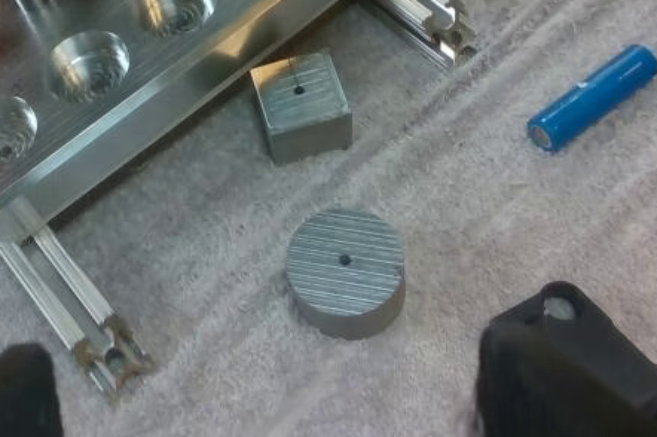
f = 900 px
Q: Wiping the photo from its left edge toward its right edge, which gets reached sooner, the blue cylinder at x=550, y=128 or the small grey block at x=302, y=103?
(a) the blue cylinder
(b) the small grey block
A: (b)
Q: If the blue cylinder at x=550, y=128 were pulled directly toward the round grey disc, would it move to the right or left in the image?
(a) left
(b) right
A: (a)
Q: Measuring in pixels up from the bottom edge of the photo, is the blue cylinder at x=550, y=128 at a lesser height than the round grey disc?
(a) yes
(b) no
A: (b)
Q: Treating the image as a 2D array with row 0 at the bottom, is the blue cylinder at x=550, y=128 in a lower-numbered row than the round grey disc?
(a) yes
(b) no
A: (b)
